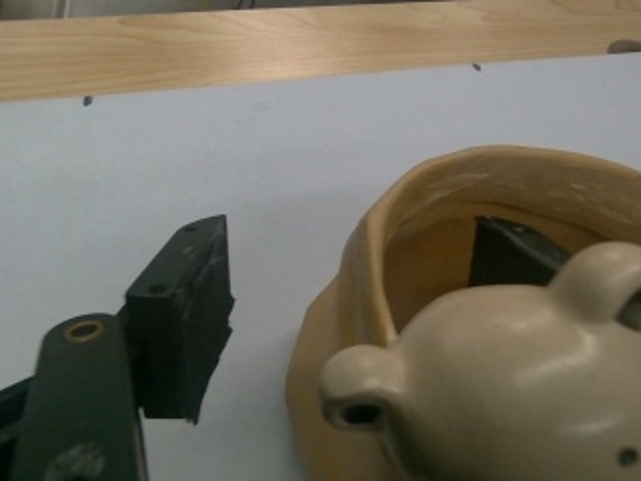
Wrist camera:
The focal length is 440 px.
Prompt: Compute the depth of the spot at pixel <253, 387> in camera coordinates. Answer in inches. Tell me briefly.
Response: The depth is 5.3 inches.

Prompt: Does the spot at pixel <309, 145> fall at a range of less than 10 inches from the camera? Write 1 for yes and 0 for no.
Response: 1

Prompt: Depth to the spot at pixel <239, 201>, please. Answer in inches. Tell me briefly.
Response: 6.9 inches from the camera.

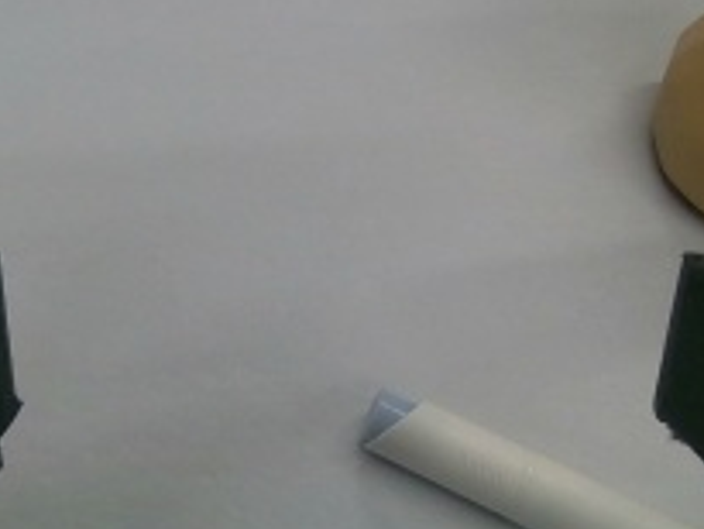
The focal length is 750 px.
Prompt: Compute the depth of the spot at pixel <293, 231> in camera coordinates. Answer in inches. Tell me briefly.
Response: The depth is 6.6 inches.

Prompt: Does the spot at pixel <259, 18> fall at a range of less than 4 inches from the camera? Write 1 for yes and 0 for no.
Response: 0

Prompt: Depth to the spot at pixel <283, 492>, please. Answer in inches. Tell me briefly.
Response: 5.3 inches from the camera.

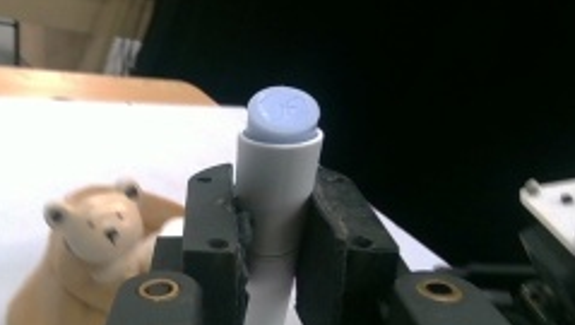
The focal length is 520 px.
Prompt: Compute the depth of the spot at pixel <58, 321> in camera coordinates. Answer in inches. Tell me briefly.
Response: The depth is 7.6 inches.

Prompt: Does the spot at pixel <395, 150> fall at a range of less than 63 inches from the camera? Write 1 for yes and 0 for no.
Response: 1

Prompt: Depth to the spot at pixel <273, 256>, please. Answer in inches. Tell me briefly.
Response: 4.0 inches from the camera.

